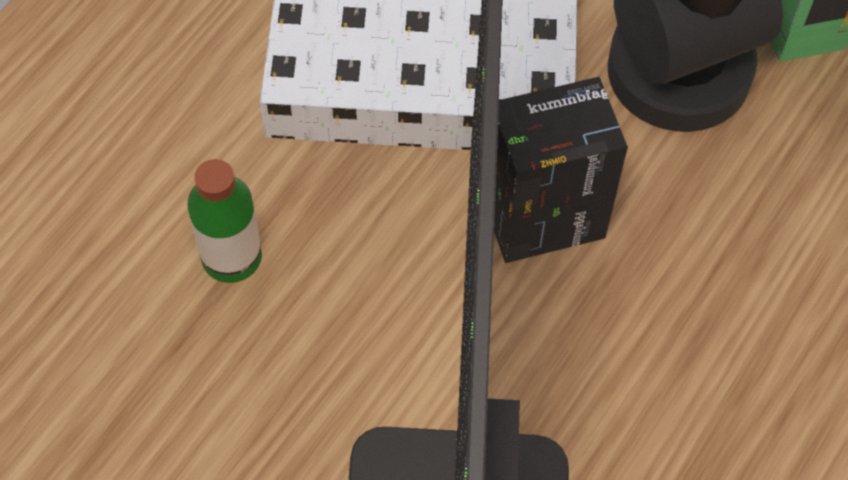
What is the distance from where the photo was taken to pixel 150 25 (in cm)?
139.6

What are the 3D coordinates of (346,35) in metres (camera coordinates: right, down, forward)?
(-0.067, -0.176, 1.324)

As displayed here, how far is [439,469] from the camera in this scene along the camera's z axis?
119.1 centimetres

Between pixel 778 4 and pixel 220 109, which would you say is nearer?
pixel 778 4

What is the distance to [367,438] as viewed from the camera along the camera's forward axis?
120.2 cm

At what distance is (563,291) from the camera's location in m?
1.275

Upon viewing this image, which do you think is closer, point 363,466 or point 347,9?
point 363,466

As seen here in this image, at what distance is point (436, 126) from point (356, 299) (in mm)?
164

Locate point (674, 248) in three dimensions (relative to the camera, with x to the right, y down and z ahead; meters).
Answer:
(0.210, 0.007, 1.295)

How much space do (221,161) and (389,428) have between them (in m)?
0.245

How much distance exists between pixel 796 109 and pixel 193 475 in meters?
0.612

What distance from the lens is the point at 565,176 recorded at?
3.874 feet

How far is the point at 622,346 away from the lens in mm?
1252

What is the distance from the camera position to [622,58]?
134.3 centimetres

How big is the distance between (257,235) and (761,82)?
474 millimetres

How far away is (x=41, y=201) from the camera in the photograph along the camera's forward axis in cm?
131.0

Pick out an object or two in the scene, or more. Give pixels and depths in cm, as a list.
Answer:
- box [556,169]: 116.7 cm

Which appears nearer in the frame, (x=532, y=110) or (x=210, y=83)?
(x=532, y=110)
